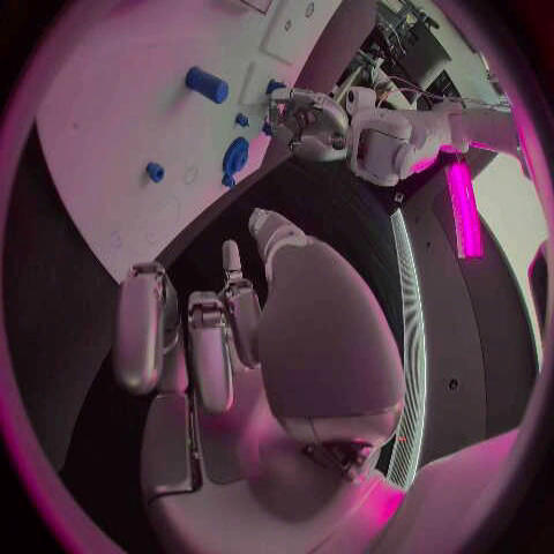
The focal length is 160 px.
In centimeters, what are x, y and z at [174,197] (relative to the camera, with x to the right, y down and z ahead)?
(-12.9, -8.4, 17.3)

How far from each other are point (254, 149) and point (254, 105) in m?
0.11

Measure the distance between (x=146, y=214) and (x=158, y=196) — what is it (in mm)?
22

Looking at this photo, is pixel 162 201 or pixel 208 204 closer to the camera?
pixel 162 201

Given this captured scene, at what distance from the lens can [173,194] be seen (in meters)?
0.17

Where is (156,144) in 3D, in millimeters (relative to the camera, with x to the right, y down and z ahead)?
(-105, -96, 99)

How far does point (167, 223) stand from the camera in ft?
0.62

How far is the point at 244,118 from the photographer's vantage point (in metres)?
0.18

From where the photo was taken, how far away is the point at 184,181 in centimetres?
17.2

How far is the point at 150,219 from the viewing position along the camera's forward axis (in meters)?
0.15

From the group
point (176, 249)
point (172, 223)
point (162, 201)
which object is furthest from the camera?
point (176, 249)

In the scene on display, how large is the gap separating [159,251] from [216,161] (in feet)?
0.47

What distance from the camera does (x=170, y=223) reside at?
0.19 m

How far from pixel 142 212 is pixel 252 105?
196 millimetres

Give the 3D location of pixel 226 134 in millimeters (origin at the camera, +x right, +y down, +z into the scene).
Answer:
(-66, -166, 186)

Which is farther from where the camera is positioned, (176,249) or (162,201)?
(176,249)

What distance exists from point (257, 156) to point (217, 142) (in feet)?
0.60

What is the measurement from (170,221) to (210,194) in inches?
3.72

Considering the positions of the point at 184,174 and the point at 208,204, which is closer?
the point at 184,174

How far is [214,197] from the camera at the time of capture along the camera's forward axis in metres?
0.28

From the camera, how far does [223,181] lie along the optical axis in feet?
0.87

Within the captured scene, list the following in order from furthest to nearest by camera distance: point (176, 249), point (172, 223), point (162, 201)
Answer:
1. point (176, 249)
2. point (172, 223)
3. point (162, 201)

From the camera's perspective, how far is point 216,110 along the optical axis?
0.14 meters
